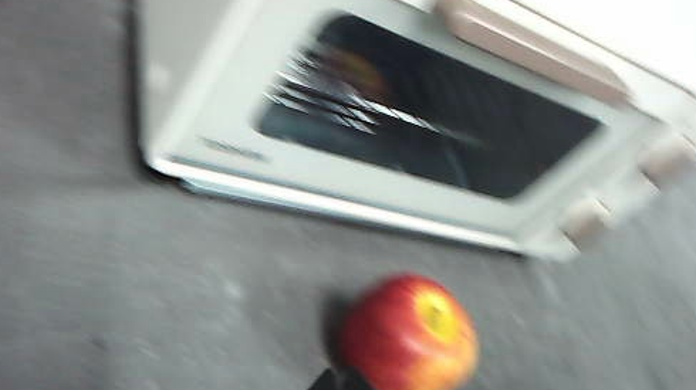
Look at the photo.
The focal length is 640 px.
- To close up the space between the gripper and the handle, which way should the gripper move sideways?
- Right.
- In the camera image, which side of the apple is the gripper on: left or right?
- Left.
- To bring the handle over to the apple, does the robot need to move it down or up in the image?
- Down.
